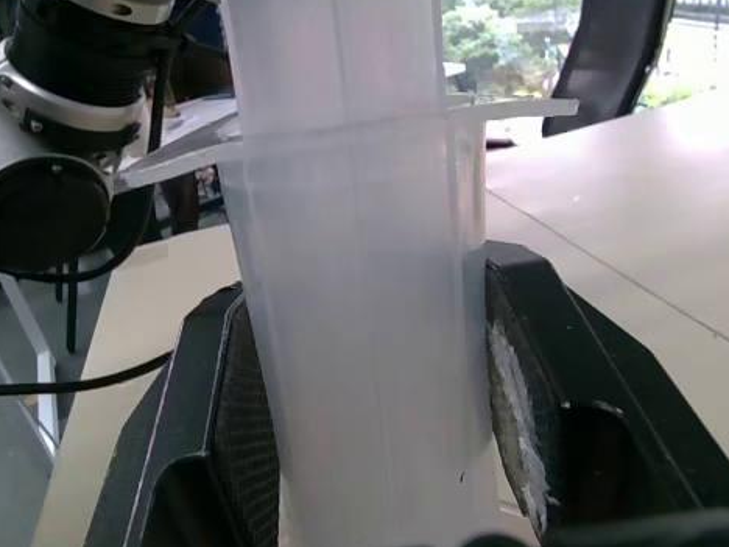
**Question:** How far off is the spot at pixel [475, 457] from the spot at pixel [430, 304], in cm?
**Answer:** 2.7 centimetres

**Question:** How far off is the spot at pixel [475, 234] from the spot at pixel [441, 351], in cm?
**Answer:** 1.6 centimetres

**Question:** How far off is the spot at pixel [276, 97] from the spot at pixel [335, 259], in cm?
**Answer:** 2.1 centimetres

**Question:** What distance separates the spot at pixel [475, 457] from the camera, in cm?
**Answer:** 9.2 centimetres

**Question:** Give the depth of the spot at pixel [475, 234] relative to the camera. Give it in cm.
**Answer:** 8.3 centimetres

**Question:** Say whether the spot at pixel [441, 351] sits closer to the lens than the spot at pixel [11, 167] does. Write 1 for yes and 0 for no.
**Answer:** 1

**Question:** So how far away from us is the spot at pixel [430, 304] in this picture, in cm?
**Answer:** 7.9 centimetres

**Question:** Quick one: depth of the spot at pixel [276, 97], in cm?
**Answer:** 7.2 centimetres

